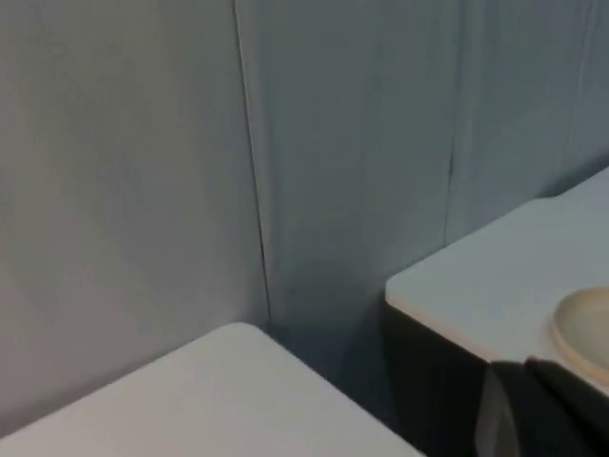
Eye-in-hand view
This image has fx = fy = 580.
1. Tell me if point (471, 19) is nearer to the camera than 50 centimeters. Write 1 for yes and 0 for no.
0
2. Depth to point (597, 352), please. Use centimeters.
72.5 centimeters.
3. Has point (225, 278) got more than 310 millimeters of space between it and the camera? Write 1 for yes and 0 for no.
1
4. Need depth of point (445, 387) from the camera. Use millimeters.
908 millimeters.
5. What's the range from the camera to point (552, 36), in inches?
36.3 inches.
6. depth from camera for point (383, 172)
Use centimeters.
81.9 centimeters.
